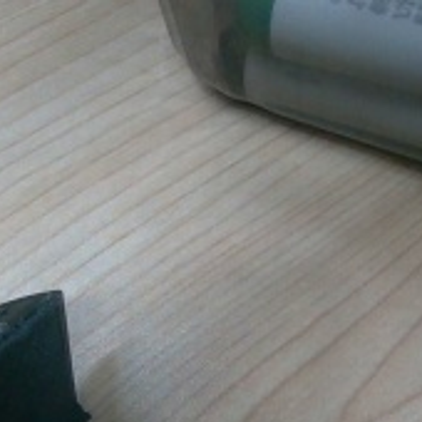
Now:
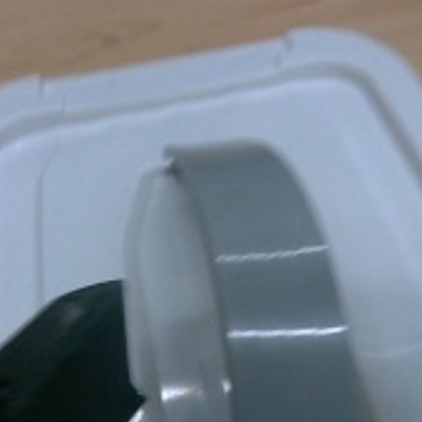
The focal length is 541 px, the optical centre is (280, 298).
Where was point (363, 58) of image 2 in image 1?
out of view
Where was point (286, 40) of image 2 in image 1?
out of view
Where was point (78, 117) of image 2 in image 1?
out of view
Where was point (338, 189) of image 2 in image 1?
out of view
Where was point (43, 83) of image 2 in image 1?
out of view
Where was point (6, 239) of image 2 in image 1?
out of view
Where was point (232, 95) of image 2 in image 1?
out of view
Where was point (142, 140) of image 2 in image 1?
out of view
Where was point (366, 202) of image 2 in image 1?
out of view
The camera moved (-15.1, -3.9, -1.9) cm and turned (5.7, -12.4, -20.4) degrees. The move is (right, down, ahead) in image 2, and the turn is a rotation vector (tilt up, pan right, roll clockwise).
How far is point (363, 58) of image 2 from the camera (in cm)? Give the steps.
Same point in image 1: out of view, so can't triangulate
Depth by eye: about 21.4 cm
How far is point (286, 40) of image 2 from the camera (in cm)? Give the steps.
Same point in image 1: out of view, so can't triangulate
Depth by eye: about 22.0 cm
